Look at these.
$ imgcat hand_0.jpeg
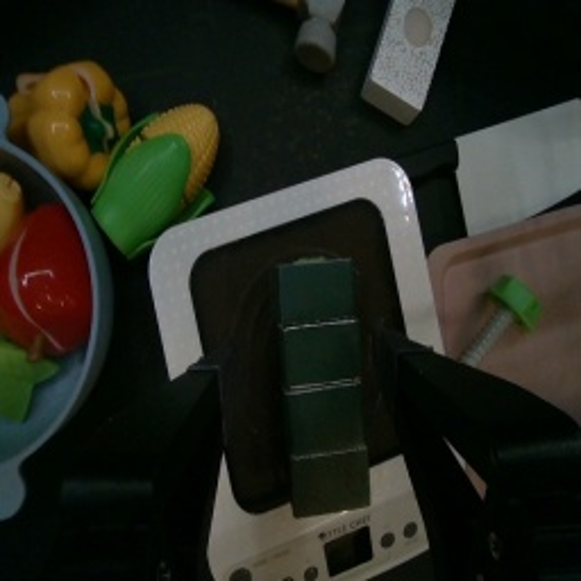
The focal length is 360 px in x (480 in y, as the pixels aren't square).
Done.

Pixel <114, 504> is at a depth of 6.9 cm.
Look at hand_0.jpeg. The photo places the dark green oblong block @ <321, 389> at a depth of 16.9 cm.
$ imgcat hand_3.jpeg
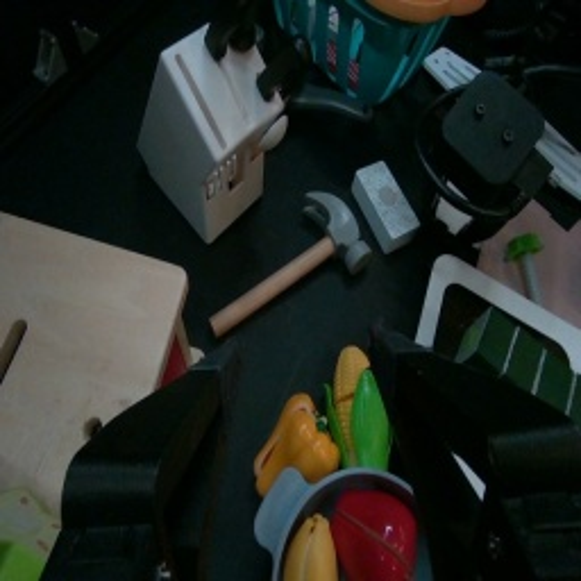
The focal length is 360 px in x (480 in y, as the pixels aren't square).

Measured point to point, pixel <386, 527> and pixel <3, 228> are 24.1 cm apart.
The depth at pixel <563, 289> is 34.6 cm.
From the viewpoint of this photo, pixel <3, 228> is 19.2 cm away.
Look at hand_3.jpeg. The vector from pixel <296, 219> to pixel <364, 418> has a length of 15.9 cm.
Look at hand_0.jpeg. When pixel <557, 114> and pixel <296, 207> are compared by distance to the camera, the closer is pixel <296, 207>.
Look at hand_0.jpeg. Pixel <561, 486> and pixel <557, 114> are 25.9 cm apart.
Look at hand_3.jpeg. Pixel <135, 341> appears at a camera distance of 18.0 cm.
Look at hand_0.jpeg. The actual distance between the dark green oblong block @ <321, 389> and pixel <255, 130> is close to 13.1 cm.
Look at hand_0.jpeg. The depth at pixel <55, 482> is 21.3 cm.
